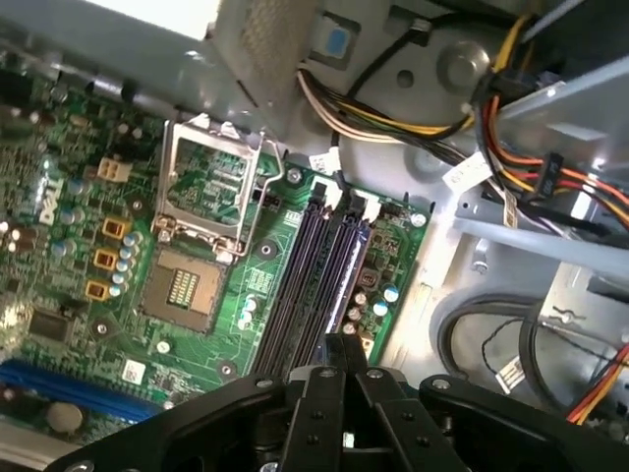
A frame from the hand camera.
Let me know the depth of the spot at pixel (210, 105). (Unit: centimeters)
Answer: 15.1 centimeters
I want to know how far the ram at (346, 264) is from the camera. (Unit: centimeters)
Answer: 21.0 centimeters
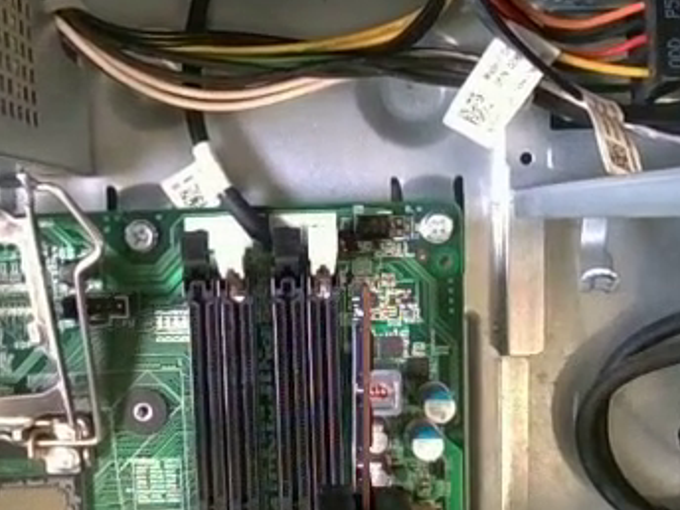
Let me know the depth of the spot at pixel (566, 0). (Unit: centimeters)
Answer: 18.6 centimeters
I want to know how far the spot at pixel (627, 335) is from the camera. (Unit: centimeters)
Answer: 21.0 centimeters
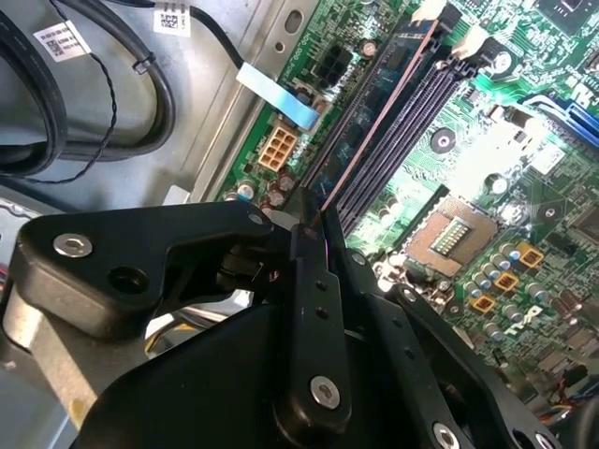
Let me know the depth of the ram at (370, 126). (Unit: centimeters)
Answer: 15.5 centimeters
I want to know how far the spot at pixel (522, 408) is from the camera. (Unit: centimeters)
Answer: 8.5 centimeters
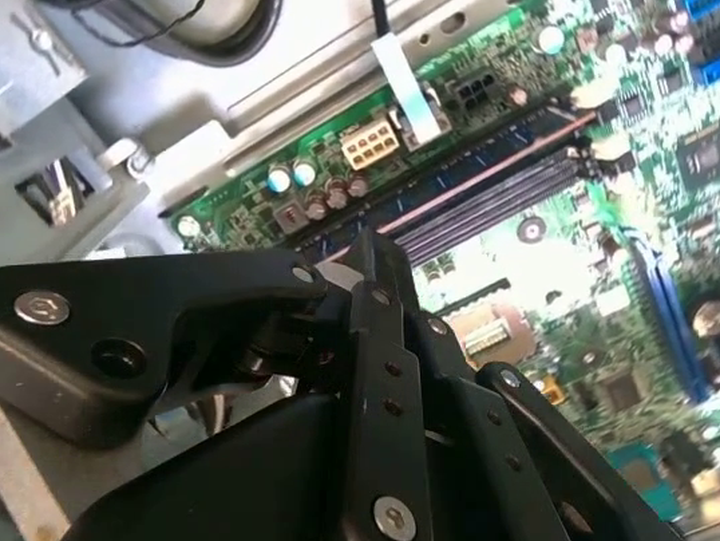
Let me know the depth of the narrow point at (378, 257). (Unit: centimeters)
Answer: 14.3 centimeters
I want to know how far the spot at pixel (622, 520) is from the camera. (Unit: centimeters)
Answer: 8.5 centimeters
